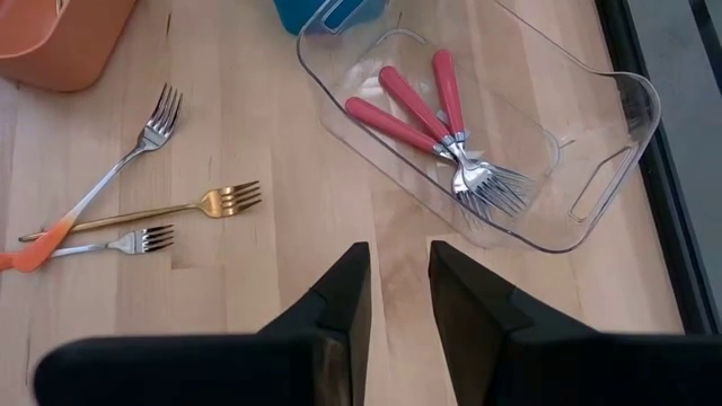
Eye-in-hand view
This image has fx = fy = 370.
Q: Camera-to-gold fork near column 169, row 209 range?
A: 33.5 cm
Q: Camera-to-point at column 111, row 315 range?
A: 31.5 cm
Q: Camera-to-point at column 231, row 204 range?
A: 33.9 cm
Q: Camera-to-point at column 94, row 71 range?
A: 34.1 cm
